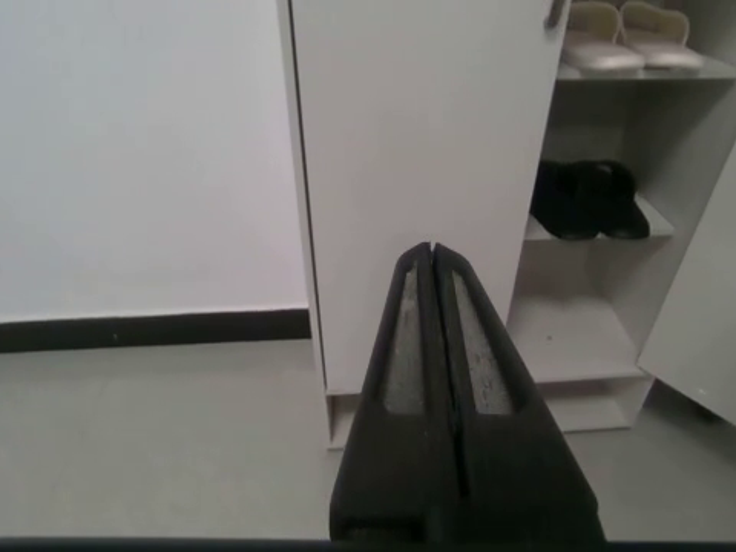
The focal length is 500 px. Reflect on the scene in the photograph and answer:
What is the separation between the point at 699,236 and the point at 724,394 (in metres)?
0.201

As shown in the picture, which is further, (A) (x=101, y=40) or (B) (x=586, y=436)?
(B) (x=586, y=436)

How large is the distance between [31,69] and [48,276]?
307 mm

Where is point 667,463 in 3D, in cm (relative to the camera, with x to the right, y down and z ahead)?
(43.0, 26.9, 69.9)

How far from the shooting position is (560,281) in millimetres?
801

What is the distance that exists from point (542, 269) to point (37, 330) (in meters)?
0.818

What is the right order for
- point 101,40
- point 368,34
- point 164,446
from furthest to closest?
point 164,446, point 101,40, point 368,34

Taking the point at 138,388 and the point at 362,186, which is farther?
the point at 138,388

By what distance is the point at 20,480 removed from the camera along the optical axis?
0.701 meters

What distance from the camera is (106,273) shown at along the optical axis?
2.575 feet

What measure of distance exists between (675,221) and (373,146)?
40.0 centimetres

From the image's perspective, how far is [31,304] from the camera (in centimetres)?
80.7

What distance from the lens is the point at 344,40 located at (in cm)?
38.5

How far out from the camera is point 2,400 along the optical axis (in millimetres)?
795

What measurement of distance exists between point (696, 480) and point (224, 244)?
757 mm

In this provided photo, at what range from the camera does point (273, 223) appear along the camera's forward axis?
75.4 cm

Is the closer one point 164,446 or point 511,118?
point 511,118

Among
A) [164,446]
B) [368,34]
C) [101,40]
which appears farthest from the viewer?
[164,446]

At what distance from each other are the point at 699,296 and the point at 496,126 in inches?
13.00

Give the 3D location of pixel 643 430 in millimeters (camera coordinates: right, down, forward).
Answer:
(417, 233, 742)

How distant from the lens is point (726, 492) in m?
0.662

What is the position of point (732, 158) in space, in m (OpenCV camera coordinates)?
(0.369, -0.119, 0.494)

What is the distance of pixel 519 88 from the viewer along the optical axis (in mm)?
419
